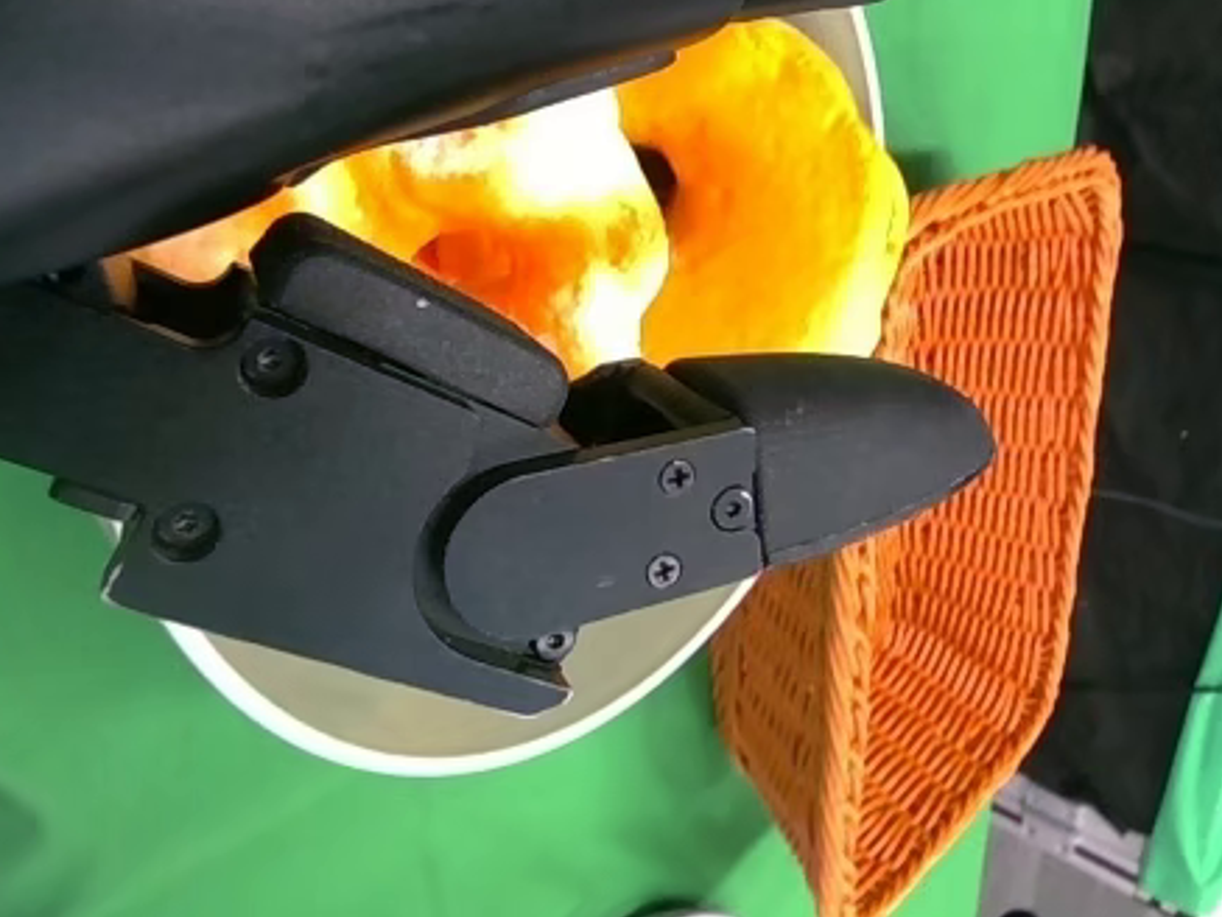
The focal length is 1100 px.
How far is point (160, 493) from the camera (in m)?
0.078
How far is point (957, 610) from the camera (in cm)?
55.6
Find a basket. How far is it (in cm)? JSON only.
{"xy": [893, 666], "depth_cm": 55.7}
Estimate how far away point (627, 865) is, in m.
0.442
